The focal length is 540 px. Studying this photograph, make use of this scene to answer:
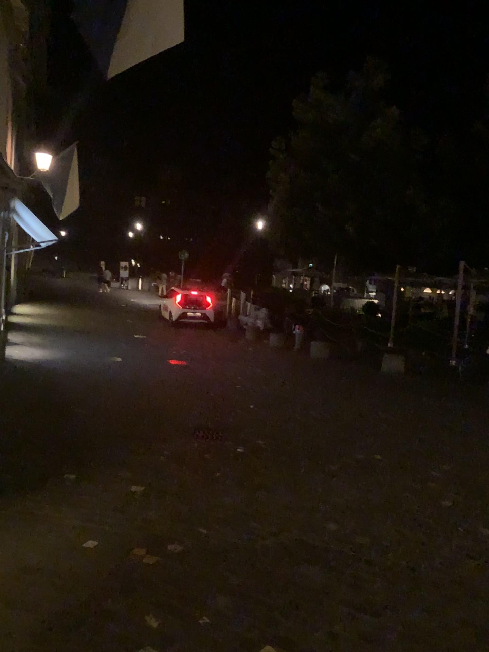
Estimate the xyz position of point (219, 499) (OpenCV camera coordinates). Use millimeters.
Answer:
(-189, 1389, 4184)

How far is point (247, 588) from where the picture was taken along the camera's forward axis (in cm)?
293

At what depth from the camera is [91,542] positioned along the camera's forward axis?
332 cm

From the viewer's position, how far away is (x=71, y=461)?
4.73 meters

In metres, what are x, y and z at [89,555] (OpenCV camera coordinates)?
(-0.90, 1.37, 3.16)

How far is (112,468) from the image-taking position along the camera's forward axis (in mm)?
4664

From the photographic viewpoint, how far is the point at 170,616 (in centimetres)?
262

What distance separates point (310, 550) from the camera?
3430 millimetres

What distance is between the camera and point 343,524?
386 cm

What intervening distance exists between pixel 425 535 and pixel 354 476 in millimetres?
1146

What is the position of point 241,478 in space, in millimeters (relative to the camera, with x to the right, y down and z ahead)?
(-14, 1378, 4680)

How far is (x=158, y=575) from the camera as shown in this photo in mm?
2986

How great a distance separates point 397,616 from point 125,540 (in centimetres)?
165

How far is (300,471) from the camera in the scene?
16.3 feet
